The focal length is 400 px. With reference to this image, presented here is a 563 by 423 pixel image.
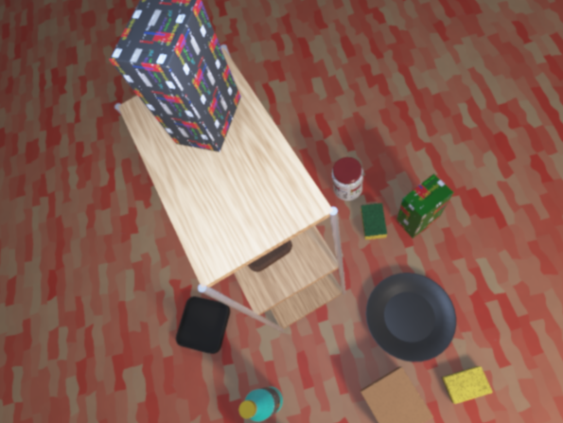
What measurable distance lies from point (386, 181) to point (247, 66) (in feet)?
1.998

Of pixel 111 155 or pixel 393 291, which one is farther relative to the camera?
pixel 111 155

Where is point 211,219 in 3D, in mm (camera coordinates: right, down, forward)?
(-89, 10, 509)

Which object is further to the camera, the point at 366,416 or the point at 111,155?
the point at 111,155

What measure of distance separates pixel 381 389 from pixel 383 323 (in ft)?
0.524

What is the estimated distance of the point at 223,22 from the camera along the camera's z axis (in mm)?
1424

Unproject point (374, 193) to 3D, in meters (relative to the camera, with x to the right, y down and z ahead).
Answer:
(0.254, -0.049, 1.101)

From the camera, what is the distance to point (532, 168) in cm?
105.3

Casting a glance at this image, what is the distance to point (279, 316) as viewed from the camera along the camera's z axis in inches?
39.91

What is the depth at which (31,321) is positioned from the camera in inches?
44.65

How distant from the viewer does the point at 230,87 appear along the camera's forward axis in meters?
0.529

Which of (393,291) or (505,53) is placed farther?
(505,53)

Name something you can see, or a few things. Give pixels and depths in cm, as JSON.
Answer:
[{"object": "jar", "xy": [347, 178], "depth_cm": 100.2}, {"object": "tray", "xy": [202, 325], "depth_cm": 104.7}, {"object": "box", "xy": [423, 205], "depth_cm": 90.0}, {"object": "bottle", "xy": [261, 403], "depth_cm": 79.8}]

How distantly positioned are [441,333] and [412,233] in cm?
24.6

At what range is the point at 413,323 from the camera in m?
0.964

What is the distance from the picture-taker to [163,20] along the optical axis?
411 millimetres

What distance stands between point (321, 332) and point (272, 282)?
31.2cm

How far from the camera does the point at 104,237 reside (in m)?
1.192
